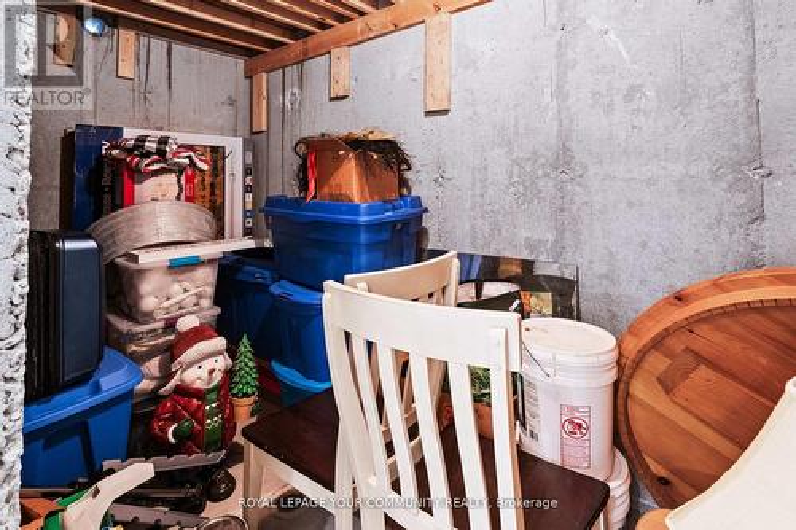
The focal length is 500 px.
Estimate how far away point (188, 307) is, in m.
1.804
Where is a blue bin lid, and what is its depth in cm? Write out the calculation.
Pixel: (344, 210)
Endpoints: (263, 209), (425, 210)
Apparent size = √((425 − 263)² + (210 − 209)²) = 162 px
Real size ≈ 52.1 cm
Depth = focal length × real size / apparent size = 500 × 52.1 / 162 = 160.8 cm
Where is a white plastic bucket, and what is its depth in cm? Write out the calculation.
Pixel: (569, 393)
Endpoints: (559, 319), (580, 471)
Apparent size = √((580 − 559)² + (471 − 319)²) = 153 px
Real size ≈ 34.7 cm
Depth = focal length × real size / apparent size = 500 × 34.7 / 153 = 113.4 cm
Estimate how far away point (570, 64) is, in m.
1.440
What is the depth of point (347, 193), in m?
1.597
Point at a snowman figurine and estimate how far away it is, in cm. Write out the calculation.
Pixel: (198, 400)
Endpoints: (193, 315), (209, 498)
Apparent size = √((209 − 193)² + (498 − 315)²) = 184 px
Real size ≈ 56.2 cm
Depth = focal length × real size / apparent size = 500 × 56.2 / 184 = 152.7 cm
